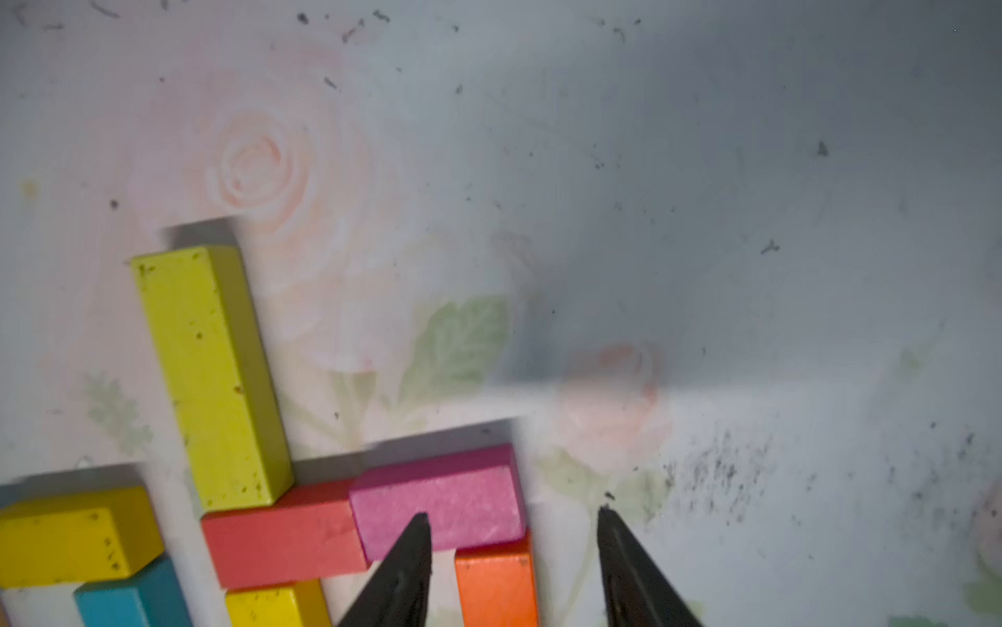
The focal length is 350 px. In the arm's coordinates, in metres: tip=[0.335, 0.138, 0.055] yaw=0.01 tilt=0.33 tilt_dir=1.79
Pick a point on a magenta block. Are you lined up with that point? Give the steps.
Magenta block: pixel (467, 490)
Going straight down, the gripper lands at: (510, 463)
Error right in the image ≈ -0.015 m
Error up in the image ≈ -0.010 m
Image right, in the arm's axes = (cos(yaw), sin(yaw)) = (cos(0.01), sin(0.01)) = (1.000, 0.010)
Image up, in the arm's axes = (-sin(yaw), cos(yaw)) = (-0.010, 1.000)
Move = error right × image right + error up × image up = -0.015 × (1.000, 0.010) + (-0.010) × (-0.010, 1.000) = (-0.015, -0.010) m
Target = tip + move = (0.335, 0.138) + (-0.015, -0.010) = (0.320, 0.128) m
Length of the move = √((-0.015)² + (-0.010)²) = 0.018 m
Lined up (within 0.02 m)? 0.018 < 0.02, so yes
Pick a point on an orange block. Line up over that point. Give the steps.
Orange block: pixel (496, 576)
Going straight down, the gripper lands at: (510, 463)
Error right in the image ≈ -0.004 m
Error up in the image ≈ -0.041 m
Image right, in the arm's axes = (cos(yaw), sin(yaw)) = (cos(0.01), sin(0.01)) = (1.000, 0.010)
Image up, in the arm's axes = (-sin(yaw), cos(yaw)) = (-0.010, 1.000)
Move = error right × image right + error up × image up = -0.004 × (1.000, 0.010) + (-0.041) × (-0.010, 1.000) = (-0.004, -0.041) m
Target = tip + move = (0.335, 0.138) + (-0.004, -0.041) = (0.331, 0.097) m
Length of the move = √((-0.004)² + (-0.041)²) = 0.041 m
Lined up to begin with (within 0.02 m)? 0.041 ≥ 0.02, so no
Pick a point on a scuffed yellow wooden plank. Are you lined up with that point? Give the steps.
Scuffed yellow wooden plank: pixel (193, 281)
Going straight down, the gripper lands at: (510, 463)
Error right in the image ≈ -0.108 m
Error up in the image ≈ 0.058 m
Image right, in the arm's axes = (cos(yaw), sin(yaw)) = (cos(0.01), sin(0.01)) = (1.000, 0.010)
Image up, in the arm's axes = (-sin(yaw), cos(yaw)) = (-0.010, 1.000)
Move = error right × image right + error up × image up = -0.108 × (1.000, 0.010) + 0.058 × (-0.010, 1.000) = (-0.109, 0.057) m
Target = tip + move = (0.335, 0.138) + (-0.109, 0.057) = (0.226, 0.195) m
Length of the move = √((-0.109)² + 0.057²) = 0.123 m
Lined up (within 0.02 m)? 0.123 ≥ 0.02, so no
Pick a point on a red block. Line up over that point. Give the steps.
Red block: pixel (294, 541)
Going straight down, the gripper lands at: (510, 463)
Error right in the image ≈ -0.081 m
Error up in the image ≈ -0.032 m
Image right, in the arm's axes = (cos(yaw), sin(yaw)) = (cos(0.01), sin(0.01)) = (1.000, 0.010)
Image up, in the arm's axes = (-sin(yaw), cos(yaw)) = (-0.010, 1.000)
Move = error right × image right + error up × image up = -0.081 × (1.000, 0.010) + (-0.032) × (-0.010, 1.000) = (-0.081, -0.033) m
Target = tip + move = (0.335, 0.138) + (-0.081, -0.033) = (0.254, 0.105) m
Length of the move = √((-0.081)² + (-0.033)²) = 0.087 m
Lined up to begin with (within 0.02 m)? 0.087 ≥ 0.02, so no
